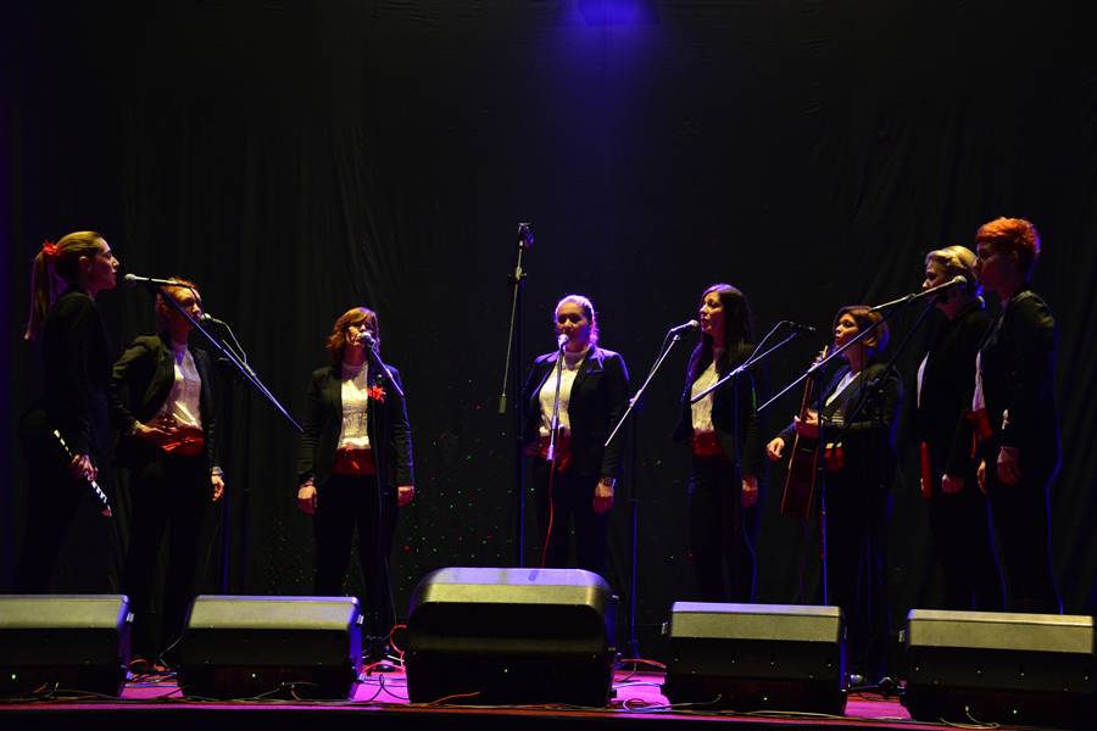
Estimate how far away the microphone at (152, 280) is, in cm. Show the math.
Opposite edges: (123, 275), (180, 284)
Actual size parallel to the image plane ≈ 22.2 cm
Apparent size = √((180 − 123)² + (284 − 275)²) = 58 px
Focal length ≈ 1730 px
Depth = focal length × actual size / apparent size = 1730 × 22.2 / 58 = 662.2 cm
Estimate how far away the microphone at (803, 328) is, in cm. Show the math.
Opposite edges: (787, 324), (817, 331)
Actual size parallel to the image plane ≈ 12.7 cm
Apparent size = √((817 − 787)² + (331 − 324)²) = 31 px
Depth = focal length × actual size / apparent size = 1730 × 12.7 / 31 = 708.7 cm
